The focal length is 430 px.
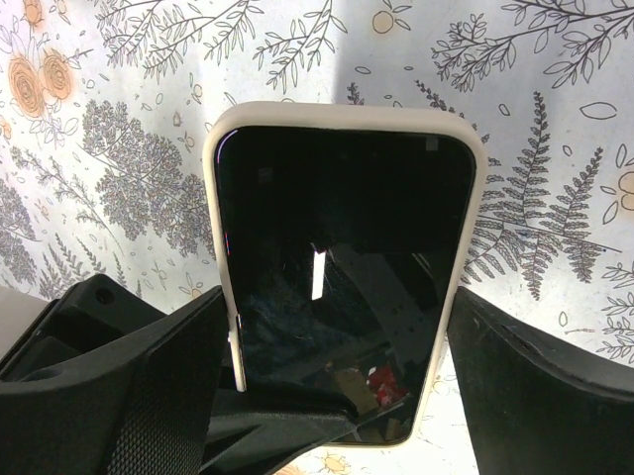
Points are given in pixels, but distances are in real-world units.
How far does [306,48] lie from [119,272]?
222 mm

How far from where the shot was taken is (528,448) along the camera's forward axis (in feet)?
0.265

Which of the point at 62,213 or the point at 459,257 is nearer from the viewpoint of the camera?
the point at 459,257

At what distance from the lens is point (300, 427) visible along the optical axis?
0.552ft

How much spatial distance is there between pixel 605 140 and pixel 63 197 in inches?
13.38

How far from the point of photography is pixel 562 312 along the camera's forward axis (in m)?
0.162

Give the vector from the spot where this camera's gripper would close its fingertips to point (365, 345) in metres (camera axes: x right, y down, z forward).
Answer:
(0.009, 0.018, 0.000)

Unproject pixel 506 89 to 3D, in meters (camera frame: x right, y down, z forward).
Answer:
(0.067, -0.052, 0.147)

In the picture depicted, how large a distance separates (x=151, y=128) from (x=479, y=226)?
0.189 meters

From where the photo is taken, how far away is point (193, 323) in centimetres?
11.1

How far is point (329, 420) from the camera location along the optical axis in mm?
167

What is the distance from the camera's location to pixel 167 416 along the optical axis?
0.095 m

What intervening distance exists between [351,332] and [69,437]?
0.096 metres

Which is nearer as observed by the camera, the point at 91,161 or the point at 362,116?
the point at 362,116

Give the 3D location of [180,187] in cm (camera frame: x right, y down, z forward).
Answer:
(-7.9, -2.9, 25.4)

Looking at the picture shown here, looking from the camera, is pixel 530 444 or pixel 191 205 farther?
pixel 191 205

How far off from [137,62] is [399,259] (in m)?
0.196

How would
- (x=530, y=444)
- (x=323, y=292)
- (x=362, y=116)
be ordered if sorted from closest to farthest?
(x=530, y=444), (x=362, y=116), (x=323, y=292)

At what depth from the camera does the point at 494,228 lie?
0.541ft

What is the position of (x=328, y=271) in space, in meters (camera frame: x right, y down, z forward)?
(0.004, 0.011, 0.132)

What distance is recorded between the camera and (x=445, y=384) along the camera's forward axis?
202mm

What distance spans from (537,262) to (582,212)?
2.5 centimetres

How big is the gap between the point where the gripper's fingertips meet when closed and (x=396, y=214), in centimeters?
4.4

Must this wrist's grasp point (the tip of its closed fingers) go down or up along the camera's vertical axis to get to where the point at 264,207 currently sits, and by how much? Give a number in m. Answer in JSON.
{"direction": "up", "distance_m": 0.028}

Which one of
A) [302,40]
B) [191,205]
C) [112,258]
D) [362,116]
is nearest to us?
[362,116]

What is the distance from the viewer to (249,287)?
5.43 inches

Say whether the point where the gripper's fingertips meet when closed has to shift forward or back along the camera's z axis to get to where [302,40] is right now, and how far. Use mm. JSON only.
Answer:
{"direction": "forward", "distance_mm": 34}
